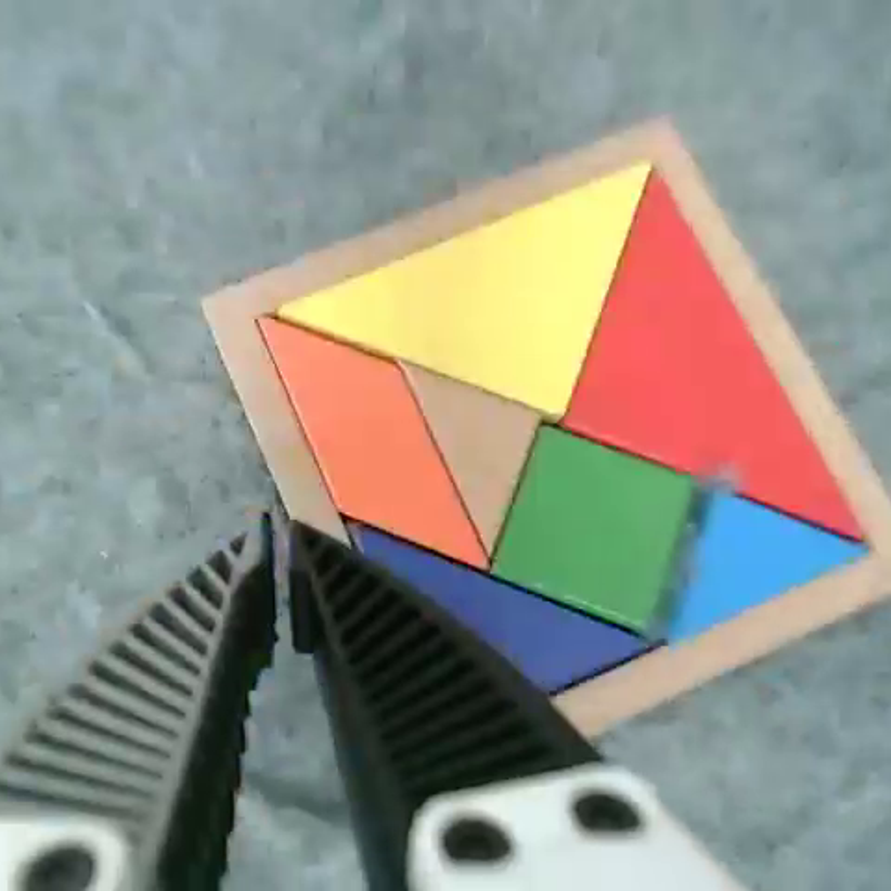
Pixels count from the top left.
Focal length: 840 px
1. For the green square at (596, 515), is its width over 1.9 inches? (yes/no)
no
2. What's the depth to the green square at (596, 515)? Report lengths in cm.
17.9 centimeters
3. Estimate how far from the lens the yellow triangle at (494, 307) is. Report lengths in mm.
191 millimeters
